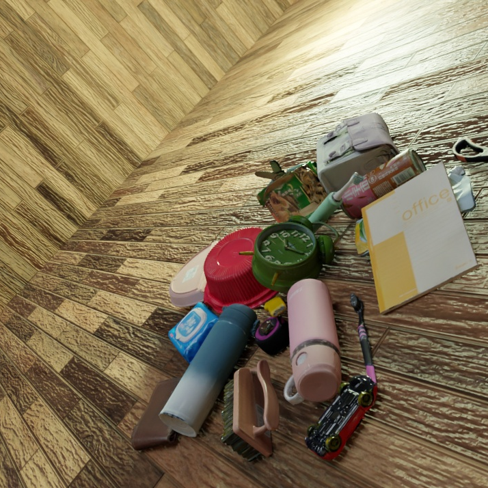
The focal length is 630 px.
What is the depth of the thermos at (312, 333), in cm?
84.8
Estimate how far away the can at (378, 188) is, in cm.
104.1
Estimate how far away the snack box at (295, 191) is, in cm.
118.8
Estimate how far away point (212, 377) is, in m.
0.943
